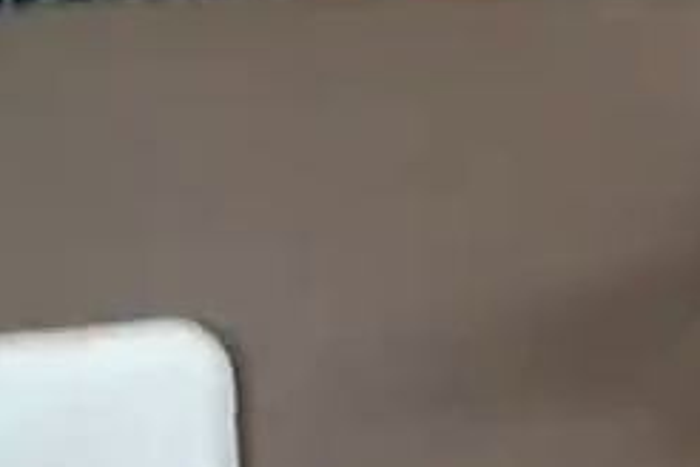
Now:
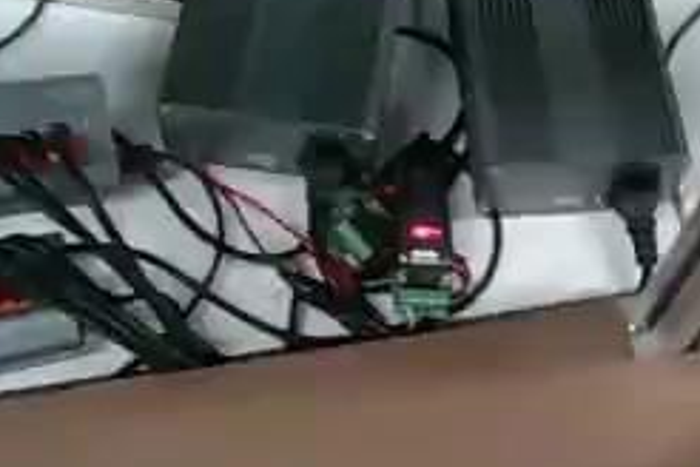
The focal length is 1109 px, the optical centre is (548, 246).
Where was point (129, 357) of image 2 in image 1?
out of view
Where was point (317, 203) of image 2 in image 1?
out of view
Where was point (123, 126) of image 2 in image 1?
out of view
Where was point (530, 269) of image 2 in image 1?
out of view
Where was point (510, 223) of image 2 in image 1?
out of view
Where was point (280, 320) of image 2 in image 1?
out of view
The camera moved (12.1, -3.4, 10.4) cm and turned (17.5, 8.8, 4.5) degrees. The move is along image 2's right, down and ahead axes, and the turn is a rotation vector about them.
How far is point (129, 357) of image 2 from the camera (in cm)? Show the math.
Same point in image 1: out of view, so can't triangulate
Estimated depth ≈ 58.3 cm
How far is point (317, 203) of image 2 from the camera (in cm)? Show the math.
Same point in image 1: out of view, so can't triangulate
Estimated depth ≈ 61.9 cm
